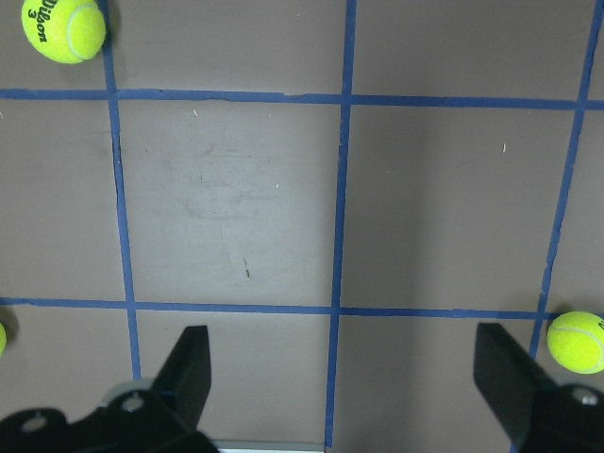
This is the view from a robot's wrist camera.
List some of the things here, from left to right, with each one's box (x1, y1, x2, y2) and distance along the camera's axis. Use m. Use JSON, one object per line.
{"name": "yellow tennis ball", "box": [22, 0, 106, 64], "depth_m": 0.372}
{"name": "yellow tennis ball", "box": [546, 311, 604, 374], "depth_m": 0.462}

